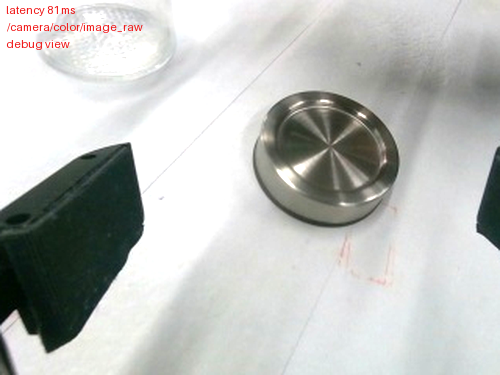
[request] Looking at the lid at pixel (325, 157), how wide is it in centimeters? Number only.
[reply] 6.7
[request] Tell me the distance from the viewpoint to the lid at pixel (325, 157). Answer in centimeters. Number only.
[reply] 16.3
